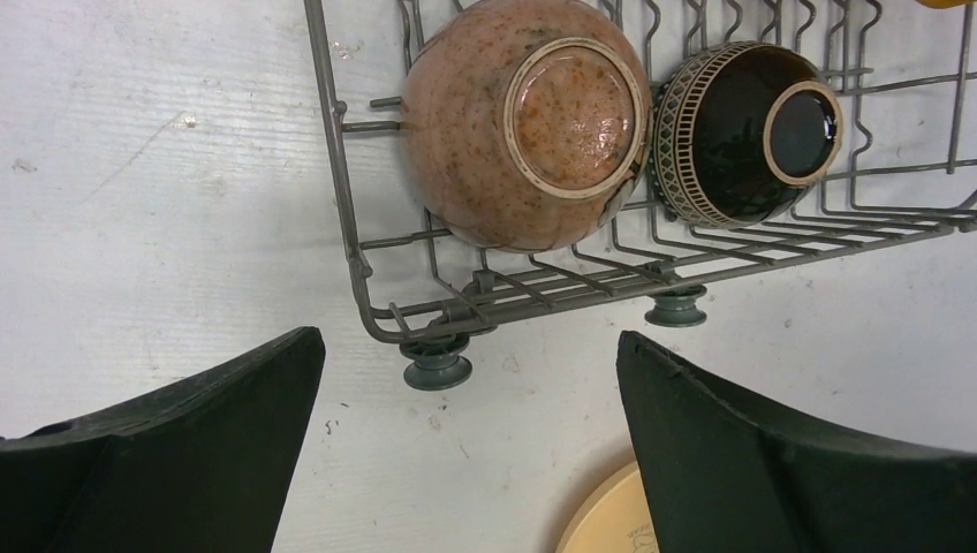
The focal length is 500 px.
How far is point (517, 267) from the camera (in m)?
0.304
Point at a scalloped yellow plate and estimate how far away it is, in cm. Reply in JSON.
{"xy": [608, 529], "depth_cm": 36.0}
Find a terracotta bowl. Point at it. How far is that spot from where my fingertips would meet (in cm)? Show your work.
Where the fingertips would meet: at (468, 339), depth: about 14.9 cm
Terracotta bowl: at (527, 104), depth: about 20.2 cm
Forward = object depth - fingertip depth = 20.2 - 14.9 = 5.3 cm
Right of the fingertips: about 2.2 cm
Down from the fingertips: about -8.9 cm
Distance = sqrt(forward^2 + right^2 + down^2) = sqrt(5.3^2 + 2.2^2 + (-8.9)^2) = 10.6 cm
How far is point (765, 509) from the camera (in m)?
0.070
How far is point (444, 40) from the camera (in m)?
0.216
